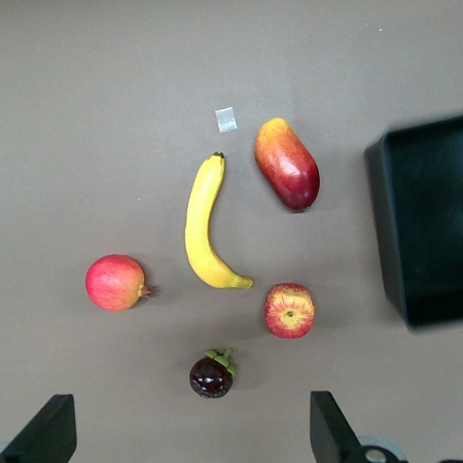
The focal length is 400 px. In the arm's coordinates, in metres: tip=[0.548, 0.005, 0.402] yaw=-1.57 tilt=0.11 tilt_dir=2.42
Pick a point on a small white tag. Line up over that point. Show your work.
Small white tag: pixel (224, 115)
Where the gripper would land: (233, 247)
Offset right in the picture ≈ -0.008 m
Offset up in the picture ≈ 0.179 m
Picture right, in the arm's axes = (cos(yaw), sin(yaw)) = (cos(-1.57), sin(-1.57)) = (0.001, -1.000)
Picture up, in the arm's axes = (-sin(yaw), cos(yaw)) = (1.000, 0.001)
Move = offset right · picture right + offset up · picture up = -0.008 · (0.001, -1.000) + 0.179 · (1.000, 0.001) = (0.179, 0.008) m
New position = tip + move = (0.548, 0.005) + (0.179, 0.008) = (0.727, 0.013) m
Distance to move = √(0.179² + 0.008²) = 0.179 m
Already lined up (within 0.02 m)? 0.179 ≥ 0.02, so no
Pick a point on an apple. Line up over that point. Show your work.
Apple: pixel (289, 309)
Where the gripper would land: (233, 247)
Offset right in the picture ≈ 0.073 m
Offset up in the picture ≈ -0.072 m
Picture right, in the arm's axes = (cos(yaw), sin(yaw)) = (cos(-1.57), sin(-1.57)) = (0.001, -1.000)
Picture up, in the arm's axes = (-sin(yaw), cos(yaw)) = (1.000, 0.001)
Move = offset right · picture right + offset up · picture up = 0.073 · (0.001, -1.000) + (-0.072) · (1.000, 0.001) = (-0.072, -0.073) m
New position = tip + move = (0.548, 0.005) + (-0.072, -0.073) = (0.476, -0.068) m
Distance to move = √((-0.072)² + (-0.073)²) = 0.103 m
Already lined up (within 0.02 m)? 0.103 ≥ 0.02, so no
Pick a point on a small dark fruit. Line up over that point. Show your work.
Small dark fruit: pixel (211, 375)
Where the gripper would land: (233, 247)
Offset right in the picture ≈ -0.031 m
Offset up in the picture ≈ -0.169 m
Picture right, in the arm's axes = (cos(yaw), sin(yaw)) = (cos(-1.57), sin(-1.57)) = (0.001, -1.000)
Picture up, in the arm's axes = (-sin(yaw), cos(yaw)) = (1.000, 0.001)
Move = offset right · picture right + offset up · picture up = -0.031 · (0.001, -1.000) + (-0.169) · (1.000, 0.001) = (-0.169, 0.031) m
New position = tip + move = (0.548, 0.005) + (-0.169, 0.031) = (0.379, 0.036) m
Distance to move = √((-0.169)² + 0.031²) = 0.172 m
Already lined up (within 0.02 m)? 0.172 ≥ 0.02, so no
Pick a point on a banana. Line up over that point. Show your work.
Banana: pixel (207, 262)
Where the gripper would land: (233, 247)
Offset right in the picture ≈ -0.034 m
Offset up in the picture ≈ -0.016 m
Picture right, in the arm's axes = (cos(yaw), sin(yaw)) = (cos(-1.57), sin(-1.57)) = (0.001, -1.000)
Picture up, in the arm's axes = (-sin(yaw), cos(yaw)) = (1.000, 0.001)
Move = offset right · picture right + offset up · picture up = -0.034 · (0.001, -1.000) + (-0.016) · (1.000, 0.001) = (-0.016, 0.034) m
New position = tip + move = (0.548, 0.005) + (-0.016, 0.034) = (0.532, 0.039) m
Distance to move = √((-0.016)² + 0.034²) = 0.038 m
Already lined up (within 0.02 m)? 0.038 ≥ 0.02, so no
